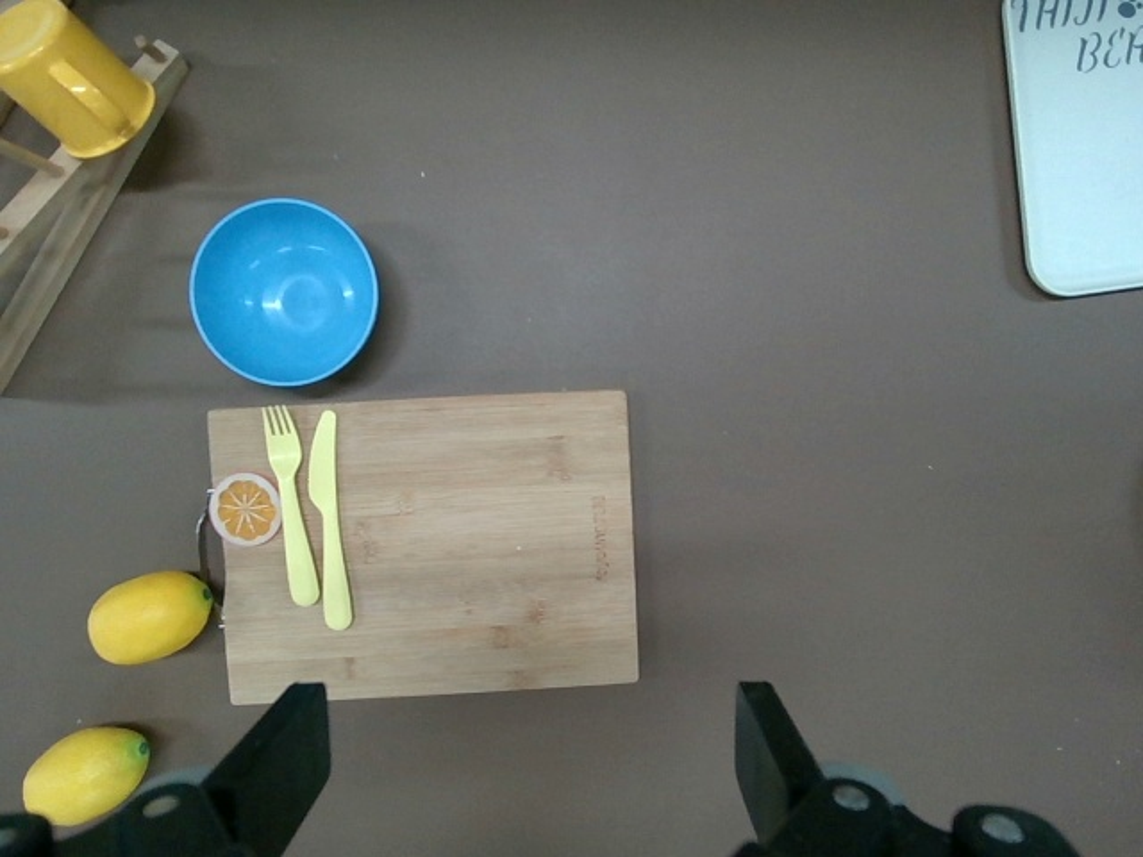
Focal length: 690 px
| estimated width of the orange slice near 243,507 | 5.4 centimeters |
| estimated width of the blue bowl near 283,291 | 13.3 centimeters |
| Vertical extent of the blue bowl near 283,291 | 5.1 centimeters |
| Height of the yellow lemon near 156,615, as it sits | 5.7 centimeters |
